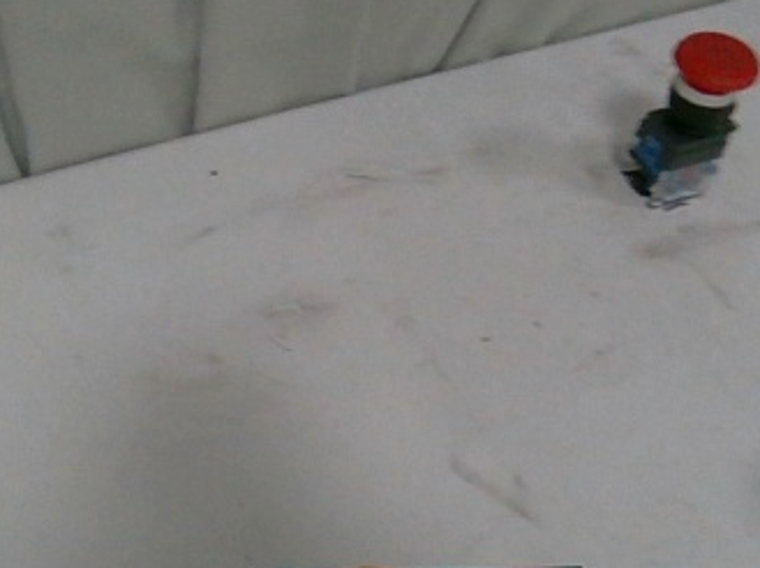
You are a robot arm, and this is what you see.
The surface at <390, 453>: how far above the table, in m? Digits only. 0.000
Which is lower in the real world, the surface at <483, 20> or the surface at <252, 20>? surface at <483, 20>
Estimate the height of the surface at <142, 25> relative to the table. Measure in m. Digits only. 0.079
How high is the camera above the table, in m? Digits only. 0.326
